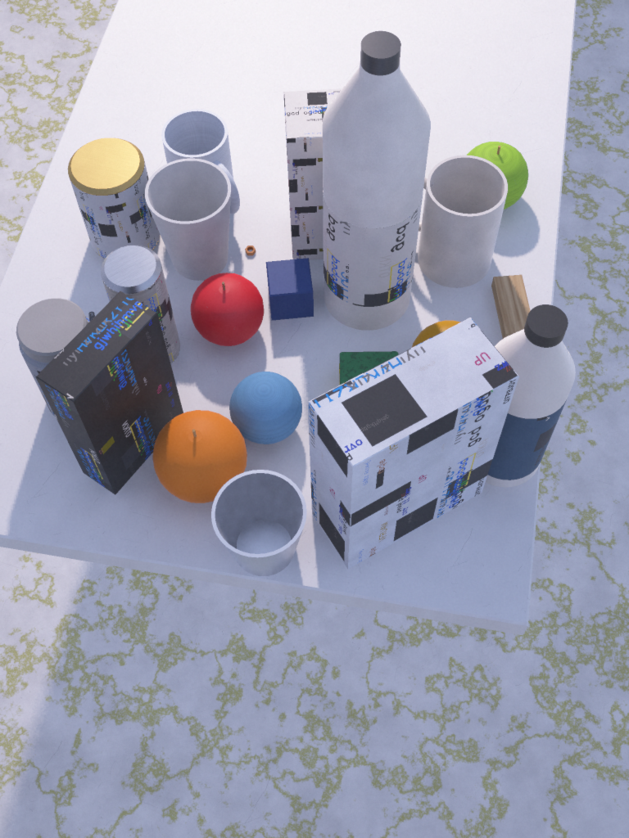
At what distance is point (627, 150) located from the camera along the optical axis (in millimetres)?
1991

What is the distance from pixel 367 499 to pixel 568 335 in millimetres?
1129

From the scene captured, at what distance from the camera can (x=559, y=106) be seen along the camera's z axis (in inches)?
44.37

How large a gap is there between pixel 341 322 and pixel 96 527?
312 mm

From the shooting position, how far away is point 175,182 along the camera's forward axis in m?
0.973

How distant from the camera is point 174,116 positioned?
1001 mm

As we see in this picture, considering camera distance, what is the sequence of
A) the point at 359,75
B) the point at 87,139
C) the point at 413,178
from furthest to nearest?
1. the point at 87,139
2. the point at 413,178
3. the point at 359,75

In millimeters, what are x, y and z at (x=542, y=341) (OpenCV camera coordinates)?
(167, -57, 722)

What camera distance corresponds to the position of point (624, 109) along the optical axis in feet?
6.716

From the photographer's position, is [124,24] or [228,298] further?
[124,24]

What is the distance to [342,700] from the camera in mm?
1463

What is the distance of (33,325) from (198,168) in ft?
0.793

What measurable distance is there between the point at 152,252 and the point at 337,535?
0.295 metres

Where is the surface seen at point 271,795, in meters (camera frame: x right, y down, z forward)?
(-0.061, 0.536, 1.400)

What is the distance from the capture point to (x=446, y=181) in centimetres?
96.9

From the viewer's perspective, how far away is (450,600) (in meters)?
0.844

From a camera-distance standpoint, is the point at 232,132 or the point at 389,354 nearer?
the point at 389,354
